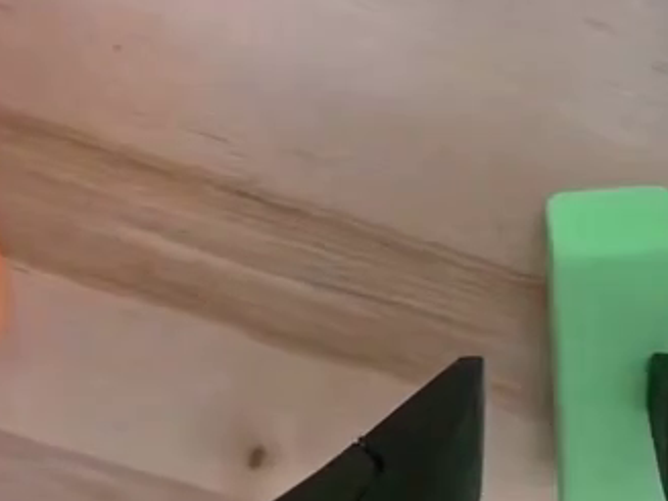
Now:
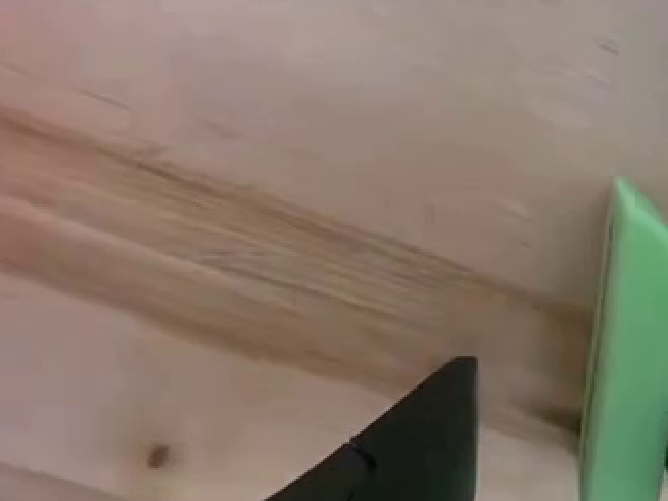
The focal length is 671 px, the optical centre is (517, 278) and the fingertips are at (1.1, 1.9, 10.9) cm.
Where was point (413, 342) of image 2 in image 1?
[482, 346]
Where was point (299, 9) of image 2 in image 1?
[378, 46]
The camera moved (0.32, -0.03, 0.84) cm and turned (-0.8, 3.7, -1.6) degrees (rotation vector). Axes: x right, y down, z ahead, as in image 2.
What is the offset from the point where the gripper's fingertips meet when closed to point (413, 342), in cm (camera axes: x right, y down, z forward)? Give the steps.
Match in image 1: (482, 346)
Lens distortion: small
With the camera's turn undone = (482, 346) rotated by (0.8, -3.7, 1.6) degrees = (437, 335)
Disparity in x = 437 - 413 = 24 px
Pixels from centre = 437 - 517 = -80 px
Depth = (focal length × move right - pixels from centre × move ahead) / disparity = (671 × 0.32 - (-80) × 0.84) / 24 = (214.72 - (-67.2)) / 24 = 281.92 / 24 = 11.7 cm
Right of the camera = (x - centre x) × depth / focal length = (413 - 517) × 11.7 / 671 = -1.8 cm
Down from the camera = (y - centre y) × depth / focal length = (342 - 278) × 11.7 / 671 = 1.1 cm
From the fingertips = (right, down, depth) - fingertips = (-1.8, 1.1, 11.7) - (1.1, 1.9, 10.9) = (-2.9, -0.8, 0.8) cm
Would closing now pinch that exact spot? maybe
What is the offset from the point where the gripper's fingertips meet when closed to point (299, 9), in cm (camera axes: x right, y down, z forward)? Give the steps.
Match in image 1: (378, 46)
Lens distortion: small
With the camera's turn undone = (378, 46) rotated by (0.8, -3.7, 1.6) degrees = (338, 27)
Disparity in x = 338 - 299 = 39 px
Pixels from centre = 338 - 517 = -179 px
Depth = (focal length × move right - pixels from centre × move ahead) / disparity = (671 × 0.32 - (-179) × 0.84) / 39 = (214.72 - (-150.36)) / 39 = 365.08 / 39 = 9.4 cm
Right of the camera = (x - centre x) × depth / focal length = (299 - 517) × 9.4 / 671 = -3.1 cm
Down from the camera = (y - centre y) × depth / focal length = (9 - 278) × 9.4 / 671 = -3.8 cm
From the fingertips = (right, down, depth) - fingertips = (-3.1, -3.8, 9.4) - (1.1, 1.9, 10.9) = (-4.2, -5.7, -1.5) cm
Would closing now pinch that exact spot? no
